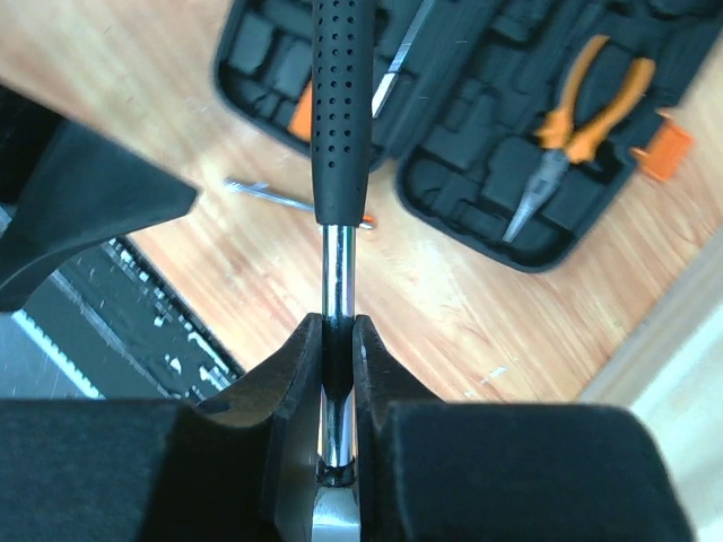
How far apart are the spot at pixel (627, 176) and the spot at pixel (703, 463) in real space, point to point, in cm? 26.5
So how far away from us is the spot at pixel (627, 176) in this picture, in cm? 30.2
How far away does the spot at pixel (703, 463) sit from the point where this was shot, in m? 0.373
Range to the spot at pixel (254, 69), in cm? 31.7
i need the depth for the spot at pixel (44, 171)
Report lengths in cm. 19.3
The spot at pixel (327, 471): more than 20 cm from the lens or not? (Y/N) N
